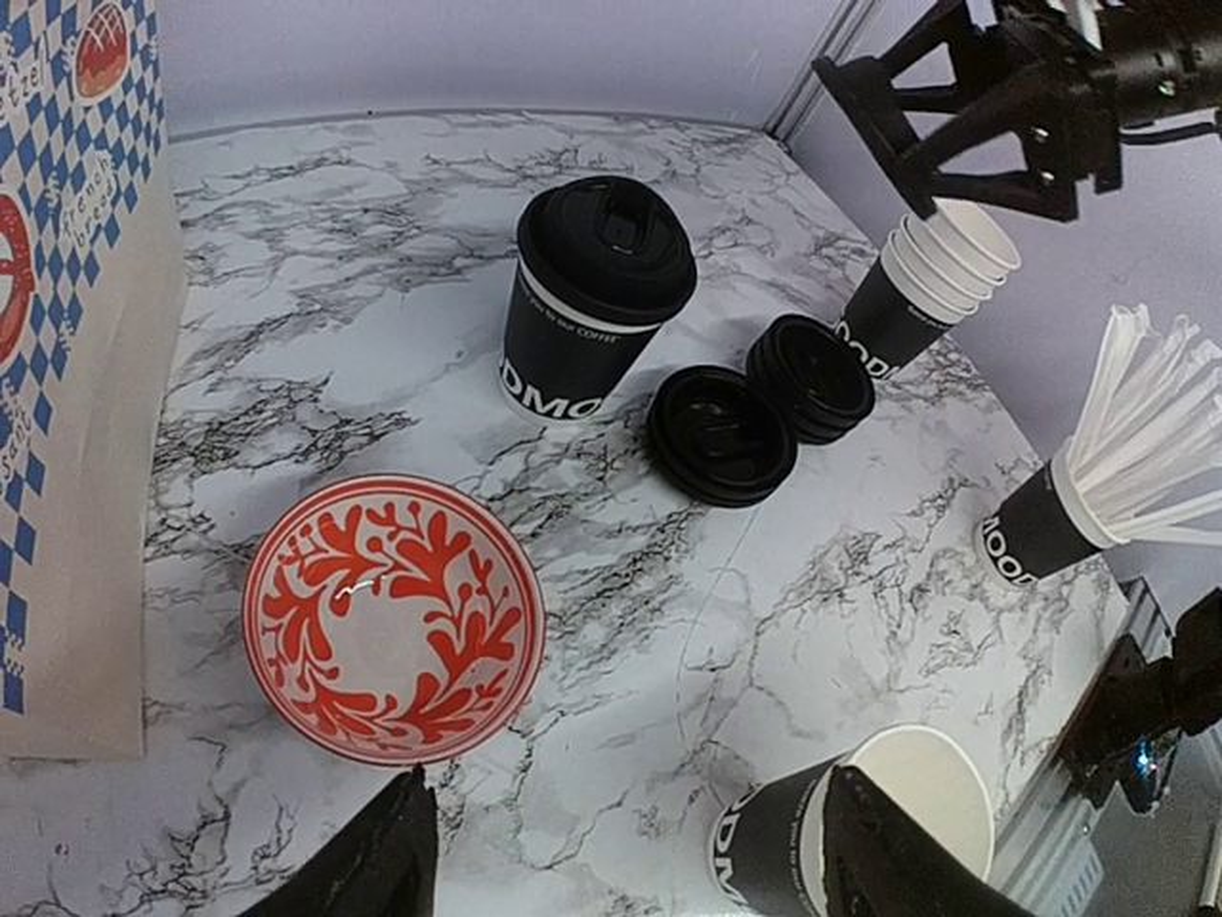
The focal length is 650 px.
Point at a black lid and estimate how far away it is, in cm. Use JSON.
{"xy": [604, 243], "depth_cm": 27.6}
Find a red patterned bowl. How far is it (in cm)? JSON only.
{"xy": [392, 602], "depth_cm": 26.6}
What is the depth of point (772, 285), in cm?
53.0
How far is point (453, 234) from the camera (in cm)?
42.4
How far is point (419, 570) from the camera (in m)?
0.272
